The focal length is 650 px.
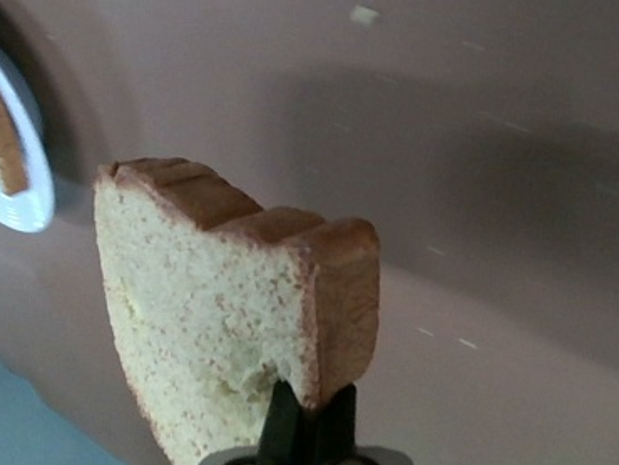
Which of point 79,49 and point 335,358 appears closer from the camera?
point 335,358

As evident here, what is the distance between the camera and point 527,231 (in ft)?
0.897

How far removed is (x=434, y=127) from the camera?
274 millimetres

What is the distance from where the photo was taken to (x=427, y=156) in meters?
0.285

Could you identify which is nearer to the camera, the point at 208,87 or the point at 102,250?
the point at 102,250

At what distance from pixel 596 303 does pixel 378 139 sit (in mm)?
120

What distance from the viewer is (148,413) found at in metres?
0.223

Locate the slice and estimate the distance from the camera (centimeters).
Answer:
(238, 313), 15.7 centimeters

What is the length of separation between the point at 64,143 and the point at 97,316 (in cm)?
22.5

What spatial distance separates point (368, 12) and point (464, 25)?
0.142ft

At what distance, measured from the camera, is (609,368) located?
0.288 meters

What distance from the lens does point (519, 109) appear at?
0.243 m

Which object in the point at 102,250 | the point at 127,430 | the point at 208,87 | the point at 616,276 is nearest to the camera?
the point at 102,250

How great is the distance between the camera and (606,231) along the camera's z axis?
0.817 feet

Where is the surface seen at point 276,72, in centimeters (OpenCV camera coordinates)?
(-1.6, -7.8, 31.3)

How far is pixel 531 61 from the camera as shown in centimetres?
22.8

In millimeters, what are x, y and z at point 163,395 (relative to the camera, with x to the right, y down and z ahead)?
(-45, 50, 207)

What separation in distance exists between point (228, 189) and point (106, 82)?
0.277 m
